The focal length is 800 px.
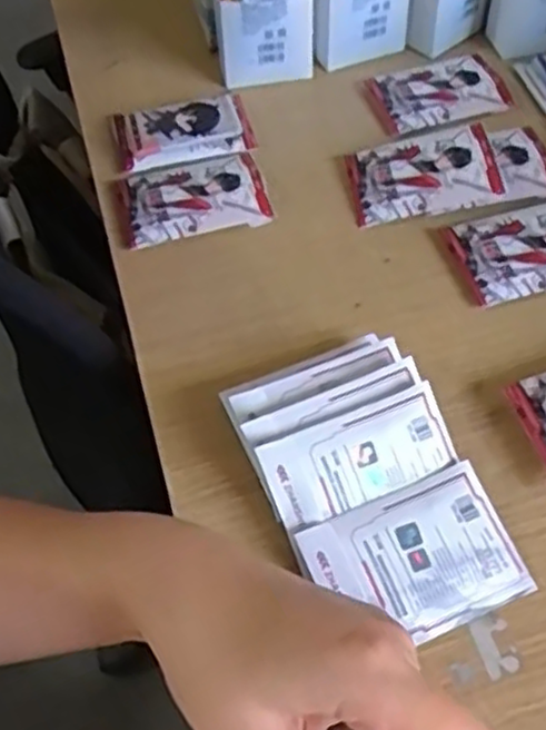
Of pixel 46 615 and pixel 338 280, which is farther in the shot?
pixel 338 280

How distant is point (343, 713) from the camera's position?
0.753ft

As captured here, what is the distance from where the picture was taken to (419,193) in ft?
1.890

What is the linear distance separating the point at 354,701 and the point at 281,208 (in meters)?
0.421

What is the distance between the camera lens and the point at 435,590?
0.397 meters

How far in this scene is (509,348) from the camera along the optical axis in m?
0.499

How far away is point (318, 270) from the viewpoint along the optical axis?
548mm

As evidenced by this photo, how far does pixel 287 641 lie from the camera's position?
0.245 meters

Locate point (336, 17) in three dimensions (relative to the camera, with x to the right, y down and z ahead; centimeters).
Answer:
(5.2, -28.6, 66.0)

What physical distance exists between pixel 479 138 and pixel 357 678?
457mm

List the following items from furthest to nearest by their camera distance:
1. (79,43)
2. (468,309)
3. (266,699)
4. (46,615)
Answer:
(79,43), (468,309), (46,615), (266,699)

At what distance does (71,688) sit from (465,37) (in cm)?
99.9

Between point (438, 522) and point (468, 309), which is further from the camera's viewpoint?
point (468, 309)

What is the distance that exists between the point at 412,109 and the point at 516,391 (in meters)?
0.294

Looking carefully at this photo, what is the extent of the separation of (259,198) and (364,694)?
42.1 centimetres

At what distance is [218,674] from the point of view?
0.809 feet

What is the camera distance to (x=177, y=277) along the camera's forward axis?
1.819 ft

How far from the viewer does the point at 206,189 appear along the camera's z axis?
59.3 cm

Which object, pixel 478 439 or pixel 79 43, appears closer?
pixel 478 439

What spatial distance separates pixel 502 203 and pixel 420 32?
21.2cm

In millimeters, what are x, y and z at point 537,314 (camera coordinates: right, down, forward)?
(171, -33, 513)

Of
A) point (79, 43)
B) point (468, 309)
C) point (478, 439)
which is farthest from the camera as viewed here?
point (79, 43)

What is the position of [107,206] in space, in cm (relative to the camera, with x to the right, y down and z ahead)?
(-12.4, -11.9, 60.6)
